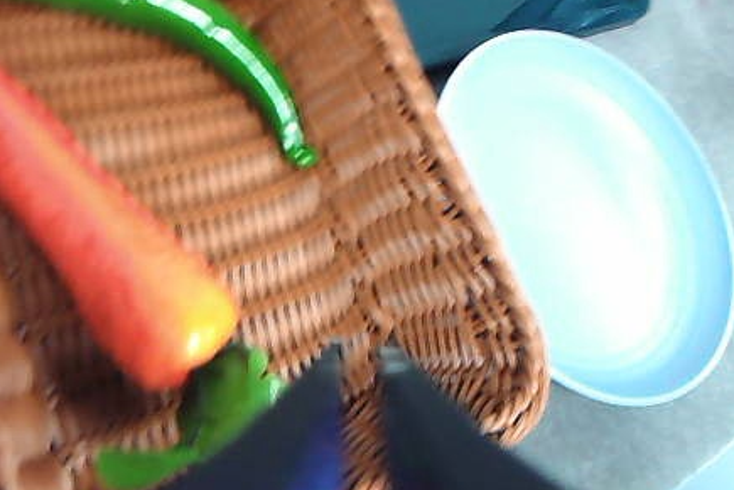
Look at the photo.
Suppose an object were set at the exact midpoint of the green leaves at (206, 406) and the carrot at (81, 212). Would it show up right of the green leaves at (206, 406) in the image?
no
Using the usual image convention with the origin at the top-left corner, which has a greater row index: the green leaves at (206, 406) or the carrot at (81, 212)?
the green leaves
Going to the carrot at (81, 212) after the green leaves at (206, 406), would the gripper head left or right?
left
